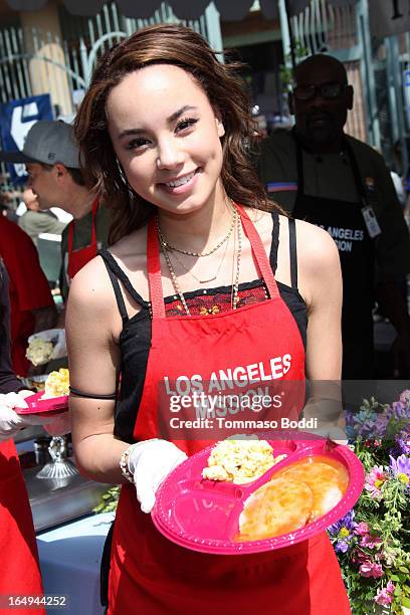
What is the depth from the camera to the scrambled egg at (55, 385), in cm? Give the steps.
Edges: (60, 368), (60, 396)
Real span across the view ≈ 8.0 cm
Span in the image = 396 - 368 = 28 px
Focal length ≈ 850 px
Distance from the camera = focal length · real span / span in the image = 850 · 8.0 / 28 = 242.9 cm
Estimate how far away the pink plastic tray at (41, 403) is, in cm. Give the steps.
Edges: (15, 407), (68, 406)
Real span across the view ≈ 12.3 cm
Span in the image = √((68 - 15)² + (407 - 406)²) = 53 px
Distance from the camera = focal length · real span / span in the image = 850 · 12.3 / 53 = 197.3 cm
